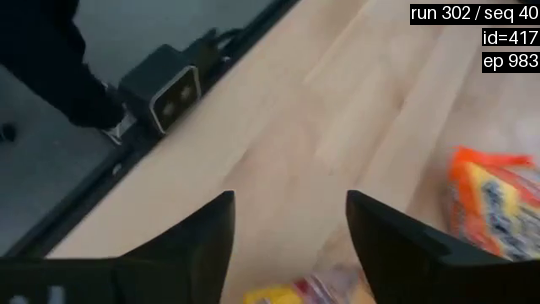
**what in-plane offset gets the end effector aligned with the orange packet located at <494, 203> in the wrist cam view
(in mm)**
158 right; 50 down

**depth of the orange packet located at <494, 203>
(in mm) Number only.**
201

